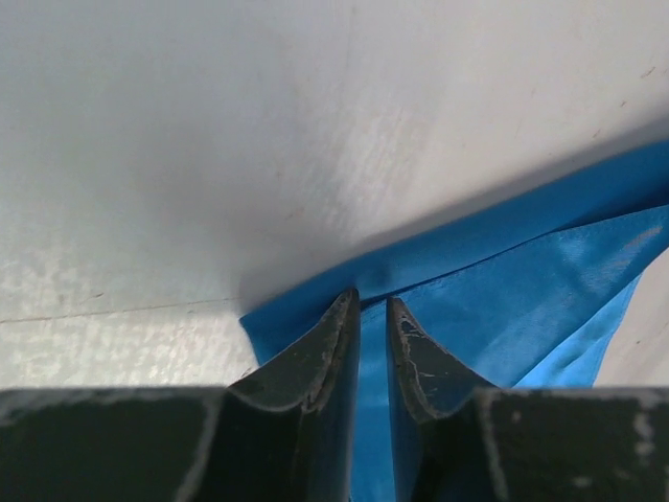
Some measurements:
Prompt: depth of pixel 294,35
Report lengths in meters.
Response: Approximately 0.098 meters.

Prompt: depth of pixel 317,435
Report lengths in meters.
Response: Approximately 0.061 meters.

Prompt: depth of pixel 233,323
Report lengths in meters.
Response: Approximately 0.135 meters.

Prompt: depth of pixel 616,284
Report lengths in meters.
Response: Approximately 0.199 meters.

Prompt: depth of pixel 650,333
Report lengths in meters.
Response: Approximately 0.390 meters.

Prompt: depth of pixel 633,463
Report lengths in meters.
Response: Approximately 0.029 meters.

